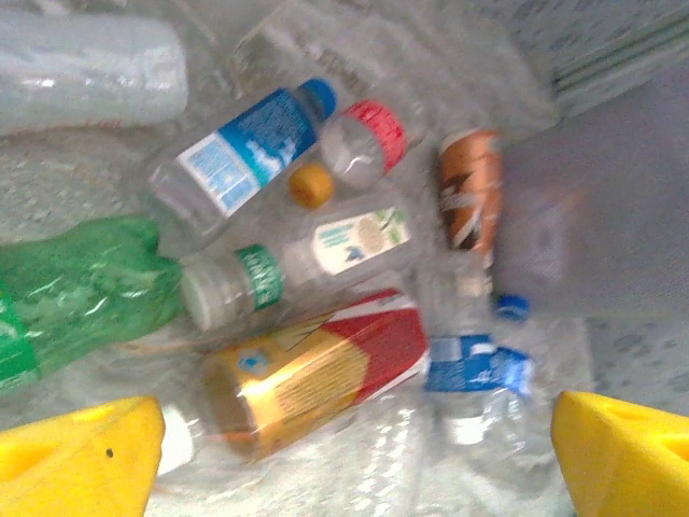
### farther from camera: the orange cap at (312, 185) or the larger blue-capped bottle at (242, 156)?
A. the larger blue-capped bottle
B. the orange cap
B.

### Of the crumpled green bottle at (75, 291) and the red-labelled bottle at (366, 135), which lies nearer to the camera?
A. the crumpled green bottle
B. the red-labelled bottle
A.

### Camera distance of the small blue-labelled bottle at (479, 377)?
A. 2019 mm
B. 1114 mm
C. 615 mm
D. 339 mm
D.

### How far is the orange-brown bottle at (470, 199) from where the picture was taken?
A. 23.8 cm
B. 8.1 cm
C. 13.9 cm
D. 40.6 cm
D.

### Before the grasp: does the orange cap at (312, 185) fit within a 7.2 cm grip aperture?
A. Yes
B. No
A.

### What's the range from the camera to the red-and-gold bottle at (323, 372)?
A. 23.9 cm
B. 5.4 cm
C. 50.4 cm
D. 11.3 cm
A.

